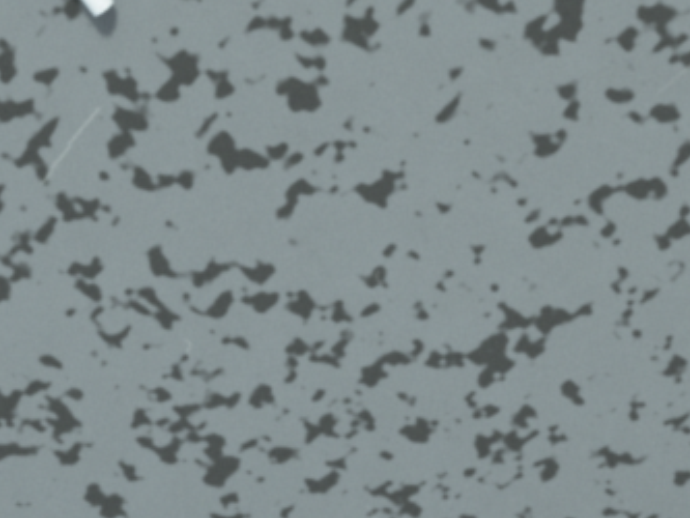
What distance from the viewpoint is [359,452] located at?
0.233 meters

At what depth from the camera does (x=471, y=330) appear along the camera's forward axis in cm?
21.5

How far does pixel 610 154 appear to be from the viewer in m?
0.195

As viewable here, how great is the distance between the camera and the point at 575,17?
7.14 inches

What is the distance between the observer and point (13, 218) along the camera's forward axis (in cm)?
19.8

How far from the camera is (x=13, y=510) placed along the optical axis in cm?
23.9

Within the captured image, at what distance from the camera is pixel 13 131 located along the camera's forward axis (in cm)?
18.8

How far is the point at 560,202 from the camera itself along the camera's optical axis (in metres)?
0.200

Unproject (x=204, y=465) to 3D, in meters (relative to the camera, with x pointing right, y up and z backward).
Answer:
(-0.032, -0.048, -0.233)

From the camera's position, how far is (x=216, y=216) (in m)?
0.199
